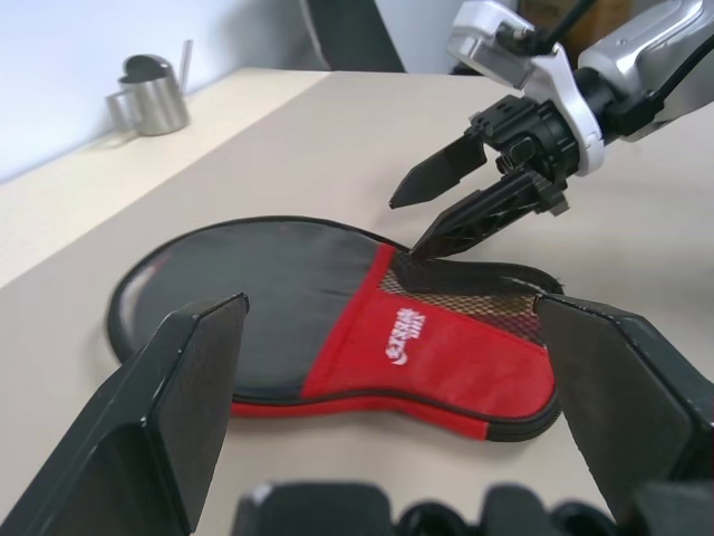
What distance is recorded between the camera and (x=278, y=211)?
409 millimetres

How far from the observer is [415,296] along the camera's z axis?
0.27 m

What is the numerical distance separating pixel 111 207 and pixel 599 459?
1.635 feet

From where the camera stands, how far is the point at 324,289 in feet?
0.95

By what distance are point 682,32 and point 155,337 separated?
296mm

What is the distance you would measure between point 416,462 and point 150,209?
36.8 centimetres

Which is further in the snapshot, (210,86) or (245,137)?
(210,86)

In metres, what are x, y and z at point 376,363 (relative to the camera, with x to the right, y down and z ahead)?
(0.010, 0.050, 0.234)

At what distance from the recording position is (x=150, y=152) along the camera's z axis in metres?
0.57

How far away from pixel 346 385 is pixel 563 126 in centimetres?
18.5

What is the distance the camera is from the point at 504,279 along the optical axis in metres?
0.28

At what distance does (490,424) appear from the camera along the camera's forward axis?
0.21 metres

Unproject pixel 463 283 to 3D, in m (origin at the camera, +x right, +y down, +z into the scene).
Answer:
(0.067, 0.009, 0.278)

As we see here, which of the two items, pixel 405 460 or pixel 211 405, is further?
pixel 405 460

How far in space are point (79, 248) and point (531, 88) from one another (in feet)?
1.29

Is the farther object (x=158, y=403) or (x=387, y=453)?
(x=387, y=453)

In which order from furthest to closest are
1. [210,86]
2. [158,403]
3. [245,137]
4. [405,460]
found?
[210,86]
[245,137]
[405,460]
[158,403]

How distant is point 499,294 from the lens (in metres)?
0.27

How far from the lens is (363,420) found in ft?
0.77

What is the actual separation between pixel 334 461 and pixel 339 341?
0.206ft

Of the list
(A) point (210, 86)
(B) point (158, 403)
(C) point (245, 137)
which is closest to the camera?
(B) point (158, 403)

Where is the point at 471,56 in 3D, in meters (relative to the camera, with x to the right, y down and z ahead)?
(0.061, -0.114, 0.235)

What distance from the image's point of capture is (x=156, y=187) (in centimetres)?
48.8
